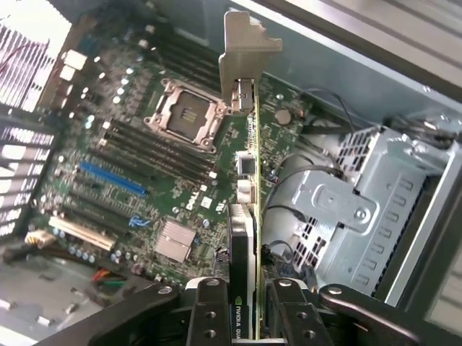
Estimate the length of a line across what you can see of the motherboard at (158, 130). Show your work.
True size ≈ 30.8 cm
Endpoints: (117, 264), (186, 40)
Size in the image = √((186 - 117)² + (264 - 40)²) = 234 px
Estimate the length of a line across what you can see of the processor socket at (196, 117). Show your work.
True size ≈ 8.5 cm
Endpoints: (158, 103), (218, 126)
Size in the image = √((218 - 158)² + (126 - 103)²) = 64 px
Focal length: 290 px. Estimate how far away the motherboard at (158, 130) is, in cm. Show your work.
Distance from the camera = focal length × true size / size in the image = 290 × 30.8 / 234 = 38.2 cm
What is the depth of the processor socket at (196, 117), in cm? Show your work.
Distance from the camera = focal length × true size / size in the image = 290 × 8.5 / 64 = 38.5 cm
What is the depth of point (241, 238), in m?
0.130
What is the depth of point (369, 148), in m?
0.311
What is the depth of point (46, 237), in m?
0.360
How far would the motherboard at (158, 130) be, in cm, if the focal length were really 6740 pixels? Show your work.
Distance from the camera = focal length × true size / size in the image = 6740 × 30.8 / 234 = 887.1 cm
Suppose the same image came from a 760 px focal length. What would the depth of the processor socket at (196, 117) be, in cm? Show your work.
Distance from the camera = focal length × true size / size in the image = 760 × 8.5 / 64 = 100.9 cm
